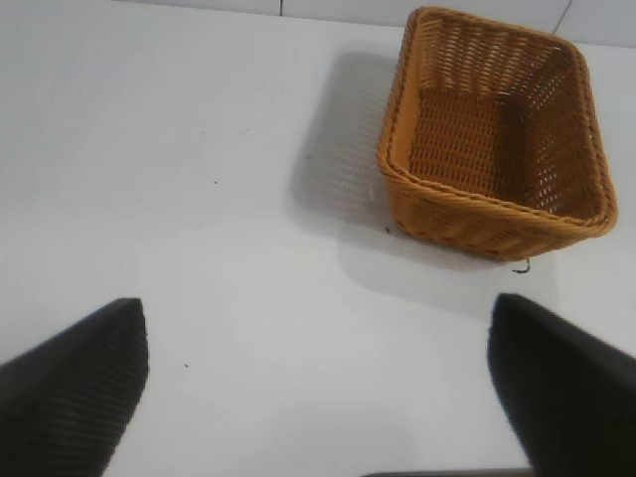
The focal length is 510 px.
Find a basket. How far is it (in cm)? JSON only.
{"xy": [492, 215], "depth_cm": 39.1}
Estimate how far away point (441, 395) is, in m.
0.381
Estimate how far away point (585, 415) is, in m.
0.086
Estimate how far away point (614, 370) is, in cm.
8.4
